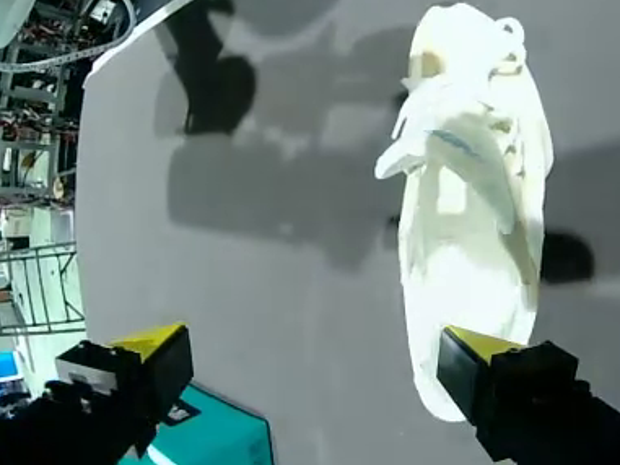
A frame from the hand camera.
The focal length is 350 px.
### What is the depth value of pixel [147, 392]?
Around 76mm.

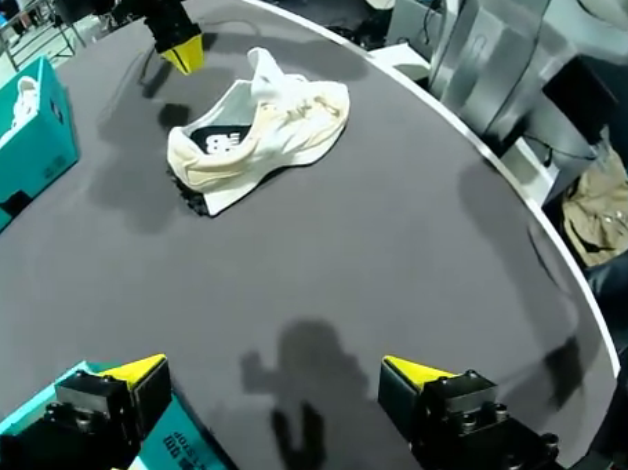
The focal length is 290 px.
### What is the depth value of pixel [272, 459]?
Around 250mm.

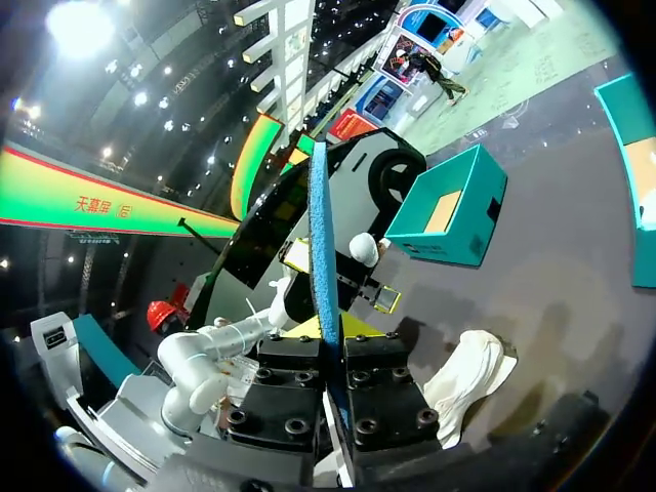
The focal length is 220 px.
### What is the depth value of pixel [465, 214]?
Around 430mm.

